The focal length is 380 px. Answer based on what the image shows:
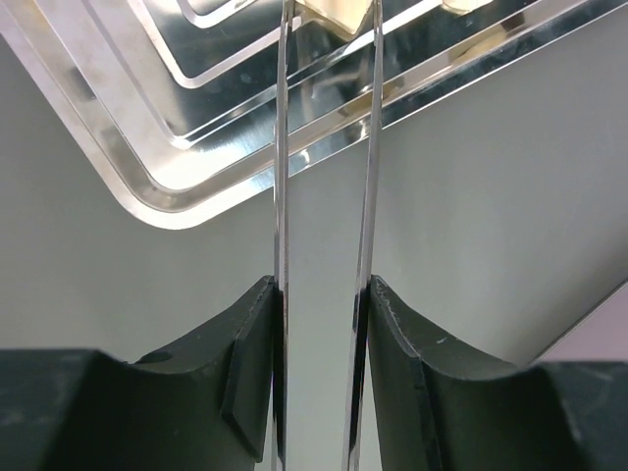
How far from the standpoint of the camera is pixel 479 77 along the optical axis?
18.9 centimetres

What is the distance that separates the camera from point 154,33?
19.5cm

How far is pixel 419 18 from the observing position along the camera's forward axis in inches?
7.32

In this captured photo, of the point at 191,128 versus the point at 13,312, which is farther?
the point at 13,312

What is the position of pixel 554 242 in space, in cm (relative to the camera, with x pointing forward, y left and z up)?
(22.1, -13.8, -0.4)

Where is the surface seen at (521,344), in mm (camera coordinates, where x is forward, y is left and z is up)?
(245, -131, -70)

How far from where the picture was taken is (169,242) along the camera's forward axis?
235 mm

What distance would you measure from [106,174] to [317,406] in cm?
20.4

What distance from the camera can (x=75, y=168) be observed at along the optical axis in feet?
0.728

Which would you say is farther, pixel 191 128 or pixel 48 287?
pixel 48 287

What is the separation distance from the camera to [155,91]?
0.671 ft

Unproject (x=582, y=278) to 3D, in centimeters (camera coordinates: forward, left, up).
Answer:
(22.8, -15.8, -2.5)

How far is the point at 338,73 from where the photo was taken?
19.6 centimetres

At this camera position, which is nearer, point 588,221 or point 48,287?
point 588,221

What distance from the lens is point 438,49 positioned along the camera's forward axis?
18.9cm

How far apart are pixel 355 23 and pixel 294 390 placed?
0.230 m

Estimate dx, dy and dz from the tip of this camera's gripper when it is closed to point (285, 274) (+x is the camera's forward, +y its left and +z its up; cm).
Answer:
(8.6, 2.2, -0.4)

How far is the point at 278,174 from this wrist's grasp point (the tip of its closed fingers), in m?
0.086

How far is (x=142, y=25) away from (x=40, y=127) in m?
0.085

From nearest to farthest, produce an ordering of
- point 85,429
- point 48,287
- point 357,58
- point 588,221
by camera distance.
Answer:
point 85,429 → point 357,58 → point 588,221 → point 48,287

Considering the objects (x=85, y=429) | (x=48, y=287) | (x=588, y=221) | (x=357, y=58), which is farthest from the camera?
(x=48, y=287)

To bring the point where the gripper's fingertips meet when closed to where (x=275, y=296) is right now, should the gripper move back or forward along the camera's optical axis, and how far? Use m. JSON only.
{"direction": "back", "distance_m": 0.019}

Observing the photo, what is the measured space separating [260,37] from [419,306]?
176mm

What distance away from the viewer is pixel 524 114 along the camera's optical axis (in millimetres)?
200

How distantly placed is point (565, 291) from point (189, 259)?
232mm

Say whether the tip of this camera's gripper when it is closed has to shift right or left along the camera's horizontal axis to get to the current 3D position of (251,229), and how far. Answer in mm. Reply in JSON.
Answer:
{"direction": "left", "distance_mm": 41}

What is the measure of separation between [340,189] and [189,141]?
3.48 inches
